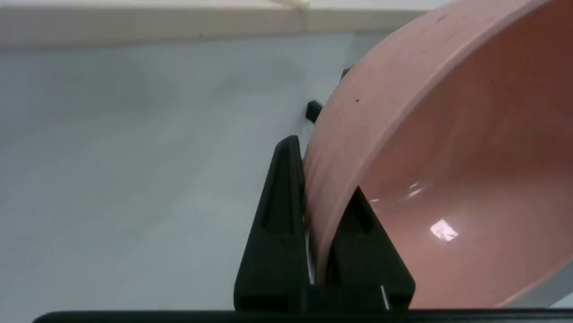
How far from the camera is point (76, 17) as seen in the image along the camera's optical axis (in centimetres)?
14.4

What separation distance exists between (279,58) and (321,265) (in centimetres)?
21.9

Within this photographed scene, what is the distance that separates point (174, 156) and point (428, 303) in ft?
0.69

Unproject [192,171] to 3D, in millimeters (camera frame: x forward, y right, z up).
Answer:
(274, -85, -6)

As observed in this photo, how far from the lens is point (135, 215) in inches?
10.26

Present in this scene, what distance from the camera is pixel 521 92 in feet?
0.41

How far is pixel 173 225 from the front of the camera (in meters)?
0.30

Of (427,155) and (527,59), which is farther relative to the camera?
(427,155)

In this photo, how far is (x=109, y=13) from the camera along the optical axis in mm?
152

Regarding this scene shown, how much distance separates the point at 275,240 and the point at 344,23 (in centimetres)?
25.0

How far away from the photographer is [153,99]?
0.680 feet

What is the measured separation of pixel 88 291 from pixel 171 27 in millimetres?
255

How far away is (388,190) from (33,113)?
0.670ft

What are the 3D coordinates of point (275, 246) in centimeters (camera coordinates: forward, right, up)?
(7.2, -0.2, -2.0)

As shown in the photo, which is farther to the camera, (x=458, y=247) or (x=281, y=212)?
(x=458, y=247)

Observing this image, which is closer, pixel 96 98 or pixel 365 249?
pixel 365 249

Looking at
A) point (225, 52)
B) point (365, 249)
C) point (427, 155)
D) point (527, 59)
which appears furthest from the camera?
point (225, 52)

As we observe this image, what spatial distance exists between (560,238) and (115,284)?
1.159 ft

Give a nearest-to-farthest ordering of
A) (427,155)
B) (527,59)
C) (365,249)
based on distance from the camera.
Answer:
(365,249) → (527,59) → (427,155)

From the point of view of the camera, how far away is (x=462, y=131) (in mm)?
145

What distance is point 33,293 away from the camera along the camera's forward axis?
0.24 metres

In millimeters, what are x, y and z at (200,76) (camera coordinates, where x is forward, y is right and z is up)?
(221, -62, 67)

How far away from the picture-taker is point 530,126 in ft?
0.44
